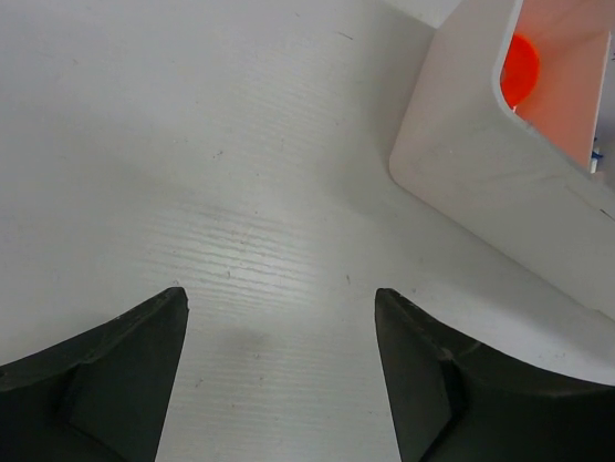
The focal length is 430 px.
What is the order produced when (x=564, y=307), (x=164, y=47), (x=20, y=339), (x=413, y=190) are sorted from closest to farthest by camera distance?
(x=20, y=339)
(x=164, y=47)
(x=413, y=190)
(x=564, y=307)

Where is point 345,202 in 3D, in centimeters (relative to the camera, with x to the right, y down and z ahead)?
(2.1, -1.6, 24.1)

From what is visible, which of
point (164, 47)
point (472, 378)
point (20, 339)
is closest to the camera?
point (472, 378)

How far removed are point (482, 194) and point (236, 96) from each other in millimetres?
138

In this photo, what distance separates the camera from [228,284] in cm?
20.4

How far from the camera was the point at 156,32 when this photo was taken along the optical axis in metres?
0.217

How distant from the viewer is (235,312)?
203 mm

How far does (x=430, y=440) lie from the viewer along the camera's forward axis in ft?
0.299

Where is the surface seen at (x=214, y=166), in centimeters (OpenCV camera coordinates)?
(-4.6, -3.1, 21.4)

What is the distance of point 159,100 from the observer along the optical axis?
0.689 ft

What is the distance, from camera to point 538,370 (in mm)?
77

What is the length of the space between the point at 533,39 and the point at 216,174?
0.225 meters

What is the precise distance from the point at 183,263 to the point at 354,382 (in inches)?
4.17

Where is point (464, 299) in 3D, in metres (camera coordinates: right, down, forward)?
(0.095, 0.042, 0.262)

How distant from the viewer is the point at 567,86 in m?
0.267

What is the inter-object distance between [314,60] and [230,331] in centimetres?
15.9

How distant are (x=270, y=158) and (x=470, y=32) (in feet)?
0.394

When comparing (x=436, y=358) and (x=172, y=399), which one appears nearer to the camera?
(x=436, y=358)

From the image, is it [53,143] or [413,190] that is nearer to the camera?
[53,143]

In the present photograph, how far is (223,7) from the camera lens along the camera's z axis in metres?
0.236

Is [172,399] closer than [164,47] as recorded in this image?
Yes

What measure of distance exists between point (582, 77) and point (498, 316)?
151mm

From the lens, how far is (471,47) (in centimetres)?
21.2
